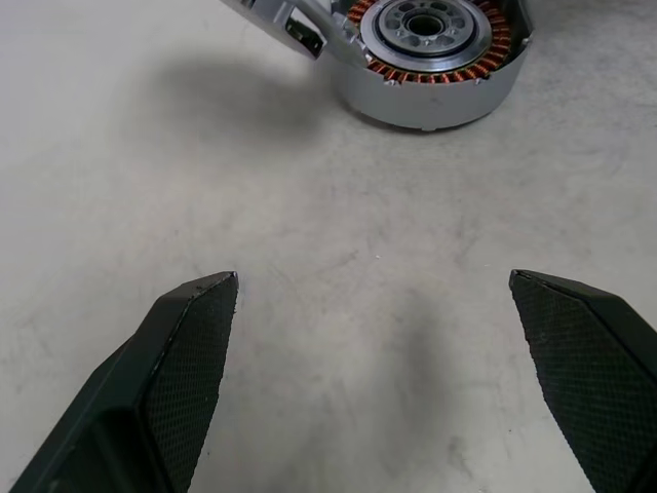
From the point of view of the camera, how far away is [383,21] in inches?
5.64

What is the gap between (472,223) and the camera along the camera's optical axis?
0.127 m

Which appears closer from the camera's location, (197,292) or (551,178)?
(197,292)

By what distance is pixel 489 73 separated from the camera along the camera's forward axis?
0.429 ft

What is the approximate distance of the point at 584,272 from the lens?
11.4 cm

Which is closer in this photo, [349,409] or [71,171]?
[349,409]

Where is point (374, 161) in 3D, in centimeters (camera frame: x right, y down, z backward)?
(1.6, -3.0, -14.1)

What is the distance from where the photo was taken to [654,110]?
0.461 feet

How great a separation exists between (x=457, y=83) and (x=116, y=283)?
123mm

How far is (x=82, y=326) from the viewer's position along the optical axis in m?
0.116

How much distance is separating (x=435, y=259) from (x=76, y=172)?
12.8 centimetres

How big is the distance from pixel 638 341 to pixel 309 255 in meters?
0.085

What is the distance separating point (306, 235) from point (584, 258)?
8.3 cm

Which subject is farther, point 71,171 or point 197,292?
point 71,171

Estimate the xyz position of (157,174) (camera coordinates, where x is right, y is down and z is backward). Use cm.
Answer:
(-6.0, -2.6, -14.2)

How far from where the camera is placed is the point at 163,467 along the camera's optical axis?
0.059m

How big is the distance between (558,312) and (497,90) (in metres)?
0.090

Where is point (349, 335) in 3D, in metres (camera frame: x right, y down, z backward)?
(0.006, 0.024, -0.114)

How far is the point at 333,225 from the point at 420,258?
0.029 meters

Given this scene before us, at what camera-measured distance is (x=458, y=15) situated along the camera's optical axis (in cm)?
14.0

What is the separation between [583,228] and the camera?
4.81 inches
